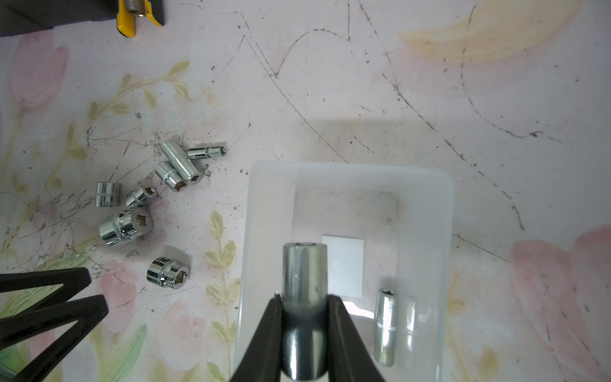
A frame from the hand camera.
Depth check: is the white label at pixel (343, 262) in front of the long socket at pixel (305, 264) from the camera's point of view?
No

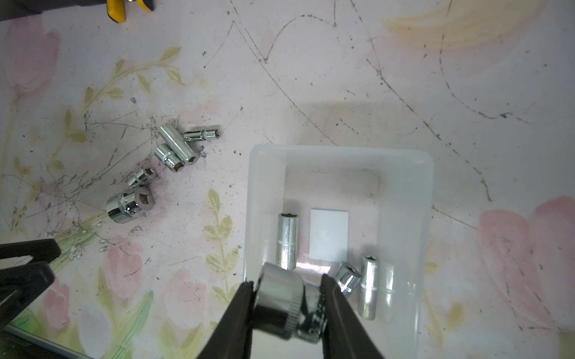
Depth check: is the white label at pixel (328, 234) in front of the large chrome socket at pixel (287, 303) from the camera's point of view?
No

